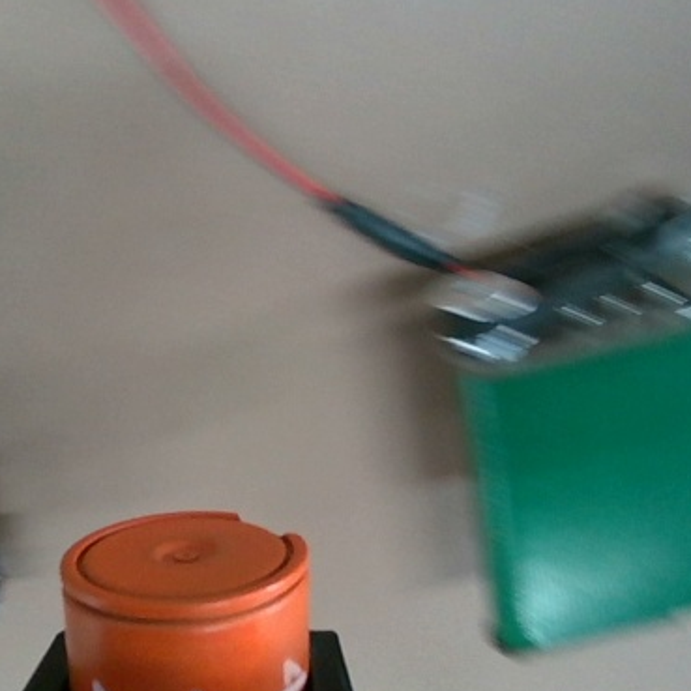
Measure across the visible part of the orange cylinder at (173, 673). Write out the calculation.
True size ≈ 4.2 cm
Edges: (70, 673), (308, 673)
Size in pixels = 308 − 70 = 238 px
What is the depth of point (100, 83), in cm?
26.1
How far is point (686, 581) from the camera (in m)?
0.31
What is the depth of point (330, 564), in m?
0.39
